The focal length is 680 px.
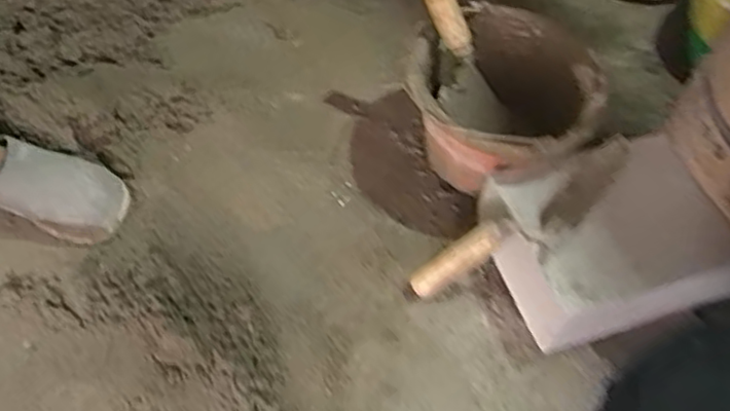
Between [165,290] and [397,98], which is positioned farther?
[397,98]

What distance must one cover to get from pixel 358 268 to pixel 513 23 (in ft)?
1.27

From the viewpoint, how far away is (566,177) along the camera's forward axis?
770 mm

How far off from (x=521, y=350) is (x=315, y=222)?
0.980 ft

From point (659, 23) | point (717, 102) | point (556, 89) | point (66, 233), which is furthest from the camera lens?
point (659, 23)

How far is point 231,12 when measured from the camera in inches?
40.55

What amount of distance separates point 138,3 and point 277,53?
8.47 inches

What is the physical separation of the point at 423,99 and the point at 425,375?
318mm

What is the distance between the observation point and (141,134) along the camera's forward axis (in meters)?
0.89

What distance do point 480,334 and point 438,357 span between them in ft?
0.19

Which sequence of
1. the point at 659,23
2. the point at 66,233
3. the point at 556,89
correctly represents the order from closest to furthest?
the point at 66,233 → the point at 556,89 → the point at 659,23

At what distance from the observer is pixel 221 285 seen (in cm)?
80.9

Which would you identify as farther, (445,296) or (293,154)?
(293,154)

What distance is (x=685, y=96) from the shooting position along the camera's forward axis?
2.630ft

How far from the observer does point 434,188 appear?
0.92m

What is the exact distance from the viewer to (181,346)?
0.72 meters

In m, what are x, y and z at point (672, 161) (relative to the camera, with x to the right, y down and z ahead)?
(0.375, -0.053, 0.828)

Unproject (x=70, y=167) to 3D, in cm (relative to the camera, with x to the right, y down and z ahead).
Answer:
(-35.6, -4.5, 82.1)

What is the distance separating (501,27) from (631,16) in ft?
1.14

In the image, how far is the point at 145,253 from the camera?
0.81m

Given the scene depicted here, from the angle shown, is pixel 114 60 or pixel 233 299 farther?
pixel 114 60

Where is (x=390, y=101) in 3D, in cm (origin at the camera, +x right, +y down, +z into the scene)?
(3.6, -15.0, 97.7)

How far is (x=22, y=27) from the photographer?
973 millimetres
